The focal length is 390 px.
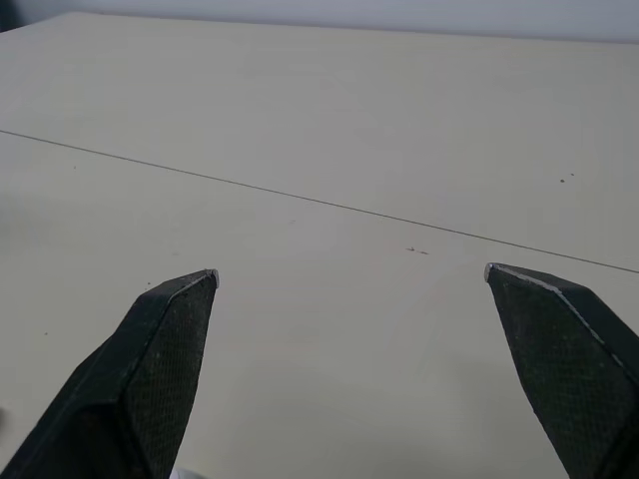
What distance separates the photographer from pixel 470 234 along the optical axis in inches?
8.37

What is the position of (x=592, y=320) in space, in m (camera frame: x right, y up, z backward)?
(0.047, -0.013, -0.066)

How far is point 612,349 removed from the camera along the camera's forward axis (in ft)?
0.198

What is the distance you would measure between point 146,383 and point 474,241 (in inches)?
7.43

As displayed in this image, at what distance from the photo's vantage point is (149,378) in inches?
2.48

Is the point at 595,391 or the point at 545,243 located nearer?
the point at 595,391

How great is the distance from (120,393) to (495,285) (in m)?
0.085

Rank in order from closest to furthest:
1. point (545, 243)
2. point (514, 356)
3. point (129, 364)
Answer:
1. point (129, 364)
2. point (514, 356)
3. point (545, 243)

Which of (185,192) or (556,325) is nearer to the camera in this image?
(556,325)

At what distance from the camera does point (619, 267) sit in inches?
7.45

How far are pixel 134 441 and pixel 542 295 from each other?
0.078m

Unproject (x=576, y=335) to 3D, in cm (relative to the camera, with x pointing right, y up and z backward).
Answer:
(4.5, -1.6, -6.7)

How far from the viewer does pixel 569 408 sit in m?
0.069

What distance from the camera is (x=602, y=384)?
62 mm

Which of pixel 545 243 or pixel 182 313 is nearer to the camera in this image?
pixel 182 313

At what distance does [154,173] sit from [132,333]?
25.0 centimetres

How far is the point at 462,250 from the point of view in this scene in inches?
8.14

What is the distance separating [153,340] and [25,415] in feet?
0.442

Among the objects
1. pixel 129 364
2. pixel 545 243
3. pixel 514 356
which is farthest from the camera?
pixel 545 243

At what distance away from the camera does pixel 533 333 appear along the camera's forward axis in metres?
0.080

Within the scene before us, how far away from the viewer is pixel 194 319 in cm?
8.5

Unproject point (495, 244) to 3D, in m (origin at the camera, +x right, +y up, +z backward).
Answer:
(0.095, -0.001, -0.208)
